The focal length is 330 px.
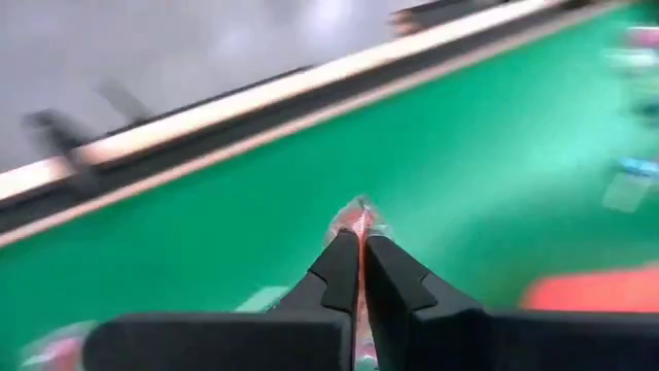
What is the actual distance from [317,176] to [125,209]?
167mm

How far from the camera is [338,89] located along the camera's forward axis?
333mm

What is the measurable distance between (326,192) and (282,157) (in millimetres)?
53

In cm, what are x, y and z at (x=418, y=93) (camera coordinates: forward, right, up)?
(36.3, 9.5, 10.4)

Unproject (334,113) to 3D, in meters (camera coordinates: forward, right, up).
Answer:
(0.335, 0.003, 0.075)

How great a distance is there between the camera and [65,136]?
0.835 ft

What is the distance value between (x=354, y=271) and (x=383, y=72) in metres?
0.31

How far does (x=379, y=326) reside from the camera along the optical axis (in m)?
0.08

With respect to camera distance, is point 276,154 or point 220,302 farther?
point 276,154

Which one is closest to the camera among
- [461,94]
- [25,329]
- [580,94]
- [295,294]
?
[295,294]

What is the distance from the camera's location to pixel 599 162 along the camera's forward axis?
0.41m

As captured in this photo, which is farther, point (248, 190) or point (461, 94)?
point (461, 94)

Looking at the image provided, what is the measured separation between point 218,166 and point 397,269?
0.841 ft

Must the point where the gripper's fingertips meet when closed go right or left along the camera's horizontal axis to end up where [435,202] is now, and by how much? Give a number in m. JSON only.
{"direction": "right", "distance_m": 0.097}

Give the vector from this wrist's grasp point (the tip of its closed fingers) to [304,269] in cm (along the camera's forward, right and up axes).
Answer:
(19.2, -3.5, -5.4)

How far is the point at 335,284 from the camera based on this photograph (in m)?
0.07

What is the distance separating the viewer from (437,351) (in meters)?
0.05

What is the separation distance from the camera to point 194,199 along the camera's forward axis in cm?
29.0

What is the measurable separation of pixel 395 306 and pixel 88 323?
0.29 metres

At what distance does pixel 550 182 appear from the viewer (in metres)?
0.38

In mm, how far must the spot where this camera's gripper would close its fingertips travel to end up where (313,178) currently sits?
213

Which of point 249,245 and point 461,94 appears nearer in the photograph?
point 249,245

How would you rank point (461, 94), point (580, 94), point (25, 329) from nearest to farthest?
1. point (25, 329)
2. point (461, 94)
3. point (580, 94)

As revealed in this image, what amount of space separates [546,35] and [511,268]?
30.3cm

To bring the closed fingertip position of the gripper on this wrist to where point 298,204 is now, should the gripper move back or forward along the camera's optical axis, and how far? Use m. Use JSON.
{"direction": "forward", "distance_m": 0.201}

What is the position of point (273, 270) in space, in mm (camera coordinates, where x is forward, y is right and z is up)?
(295, -51, -72)

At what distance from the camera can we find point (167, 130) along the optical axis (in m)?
0.28
